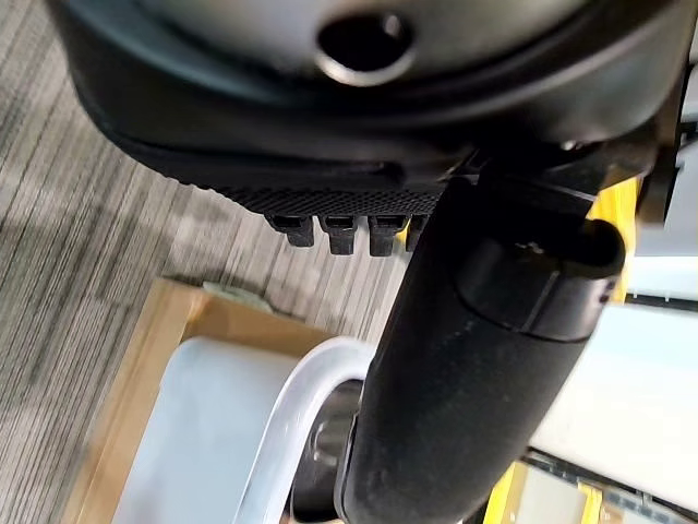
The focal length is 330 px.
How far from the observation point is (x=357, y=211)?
3.86 inches

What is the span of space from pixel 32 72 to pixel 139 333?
1.286 ft

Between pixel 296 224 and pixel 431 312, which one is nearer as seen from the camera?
pixel 431 312

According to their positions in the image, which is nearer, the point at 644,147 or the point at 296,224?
the point at 644,147

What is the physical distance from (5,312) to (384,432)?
2.014 ft

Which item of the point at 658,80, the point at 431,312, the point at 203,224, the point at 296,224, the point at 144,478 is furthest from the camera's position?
the point at 203,224

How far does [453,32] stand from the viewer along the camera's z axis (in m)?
0.041

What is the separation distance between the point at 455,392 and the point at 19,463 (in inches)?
27.56

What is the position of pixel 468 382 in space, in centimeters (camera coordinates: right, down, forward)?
(2.1, 2.2, 6.8)

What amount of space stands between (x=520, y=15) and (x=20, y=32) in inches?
26.29

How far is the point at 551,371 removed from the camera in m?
0.066

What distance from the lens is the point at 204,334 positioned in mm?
488

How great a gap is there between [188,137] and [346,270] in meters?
0.874

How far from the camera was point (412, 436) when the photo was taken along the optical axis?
77 mm

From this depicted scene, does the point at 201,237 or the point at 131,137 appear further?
the point at 201,237

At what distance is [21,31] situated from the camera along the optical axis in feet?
1.357

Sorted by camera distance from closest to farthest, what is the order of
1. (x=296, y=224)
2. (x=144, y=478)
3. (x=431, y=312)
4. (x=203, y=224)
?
(x=431, y=312) < (x=296, y=224) < (x=144, y=478) < (x=203, y=224)

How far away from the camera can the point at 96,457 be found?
0.517m

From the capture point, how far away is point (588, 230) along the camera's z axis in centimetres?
6.3

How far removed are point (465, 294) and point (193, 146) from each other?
0.055 meters

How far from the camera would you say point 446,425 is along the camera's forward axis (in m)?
0.073

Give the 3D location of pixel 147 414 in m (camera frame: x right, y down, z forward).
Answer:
(-0.305, 0.192, 0.465)

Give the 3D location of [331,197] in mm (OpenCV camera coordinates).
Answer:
(-9, -21, 86)
